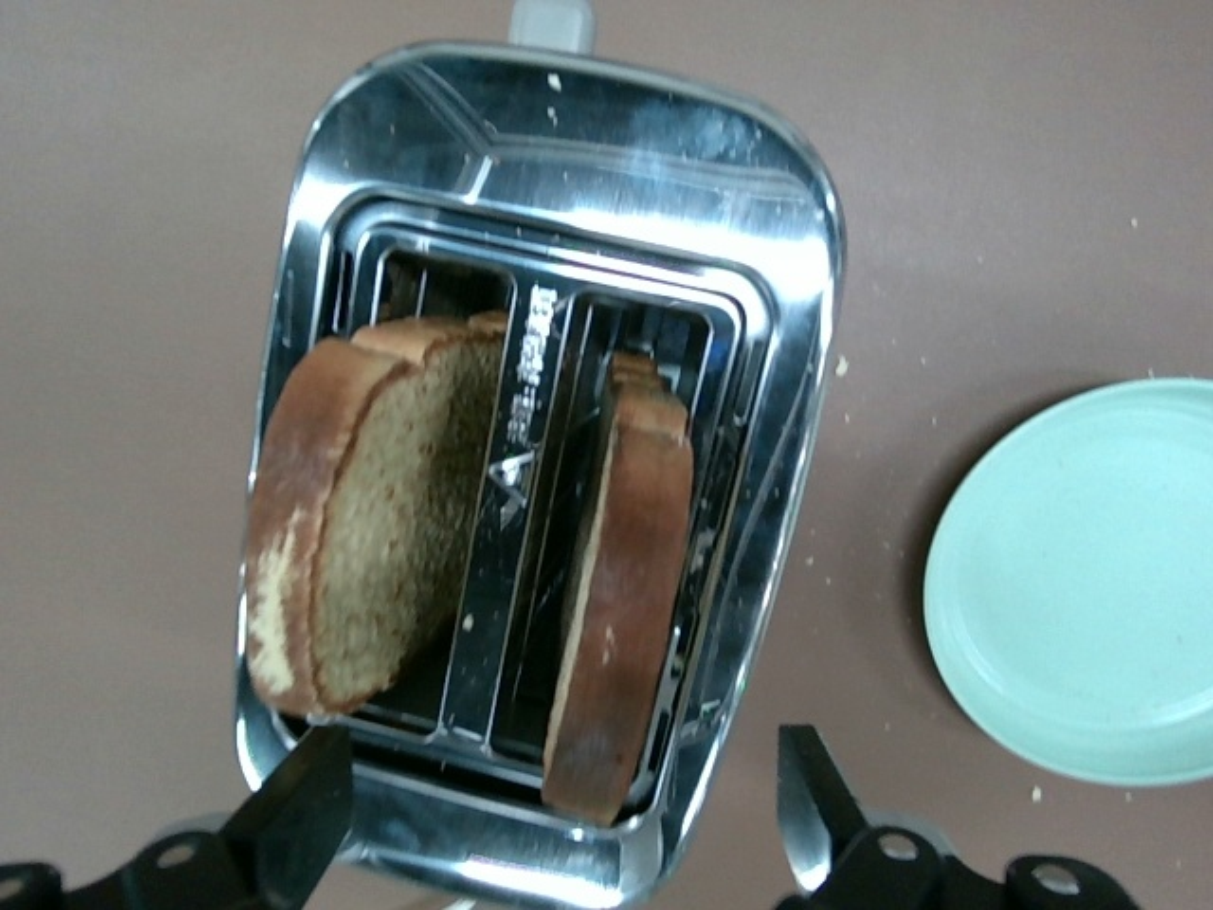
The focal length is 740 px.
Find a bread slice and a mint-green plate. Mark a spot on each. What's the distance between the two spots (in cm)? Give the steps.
Bread slice: at (620, 596), depth ~ 15.5 cm
Mint-green plate: at (1068, 596), depth ~ 36.1 cm
Difference across the image ~ 22.7 cm
Depth difference = 36.1 - 15.5 = 20.6 cm
Straight-line distance = sqrt(difference across the image**2 + depth difference**2) = sqrt(22.7**2 + 20.6**2) = 30.7 cm
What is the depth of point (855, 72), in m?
0.334
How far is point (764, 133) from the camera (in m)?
0.175
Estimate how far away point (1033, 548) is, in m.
0.358
